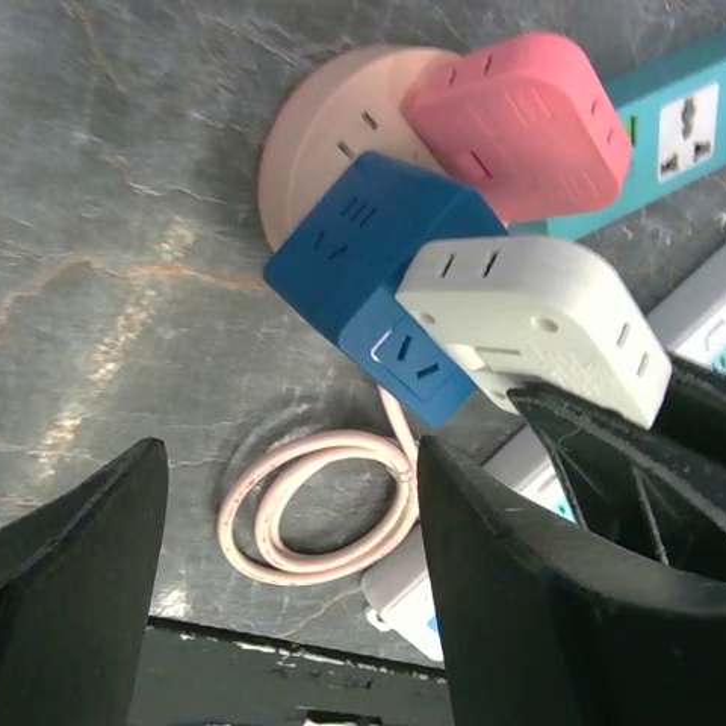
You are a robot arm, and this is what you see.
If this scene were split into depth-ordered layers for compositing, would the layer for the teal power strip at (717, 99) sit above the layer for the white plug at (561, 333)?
no
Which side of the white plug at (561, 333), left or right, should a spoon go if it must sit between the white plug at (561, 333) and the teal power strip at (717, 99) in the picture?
right
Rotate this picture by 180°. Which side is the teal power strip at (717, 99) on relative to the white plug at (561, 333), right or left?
left
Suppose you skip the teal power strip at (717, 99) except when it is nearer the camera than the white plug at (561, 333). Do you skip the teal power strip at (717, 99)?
yes
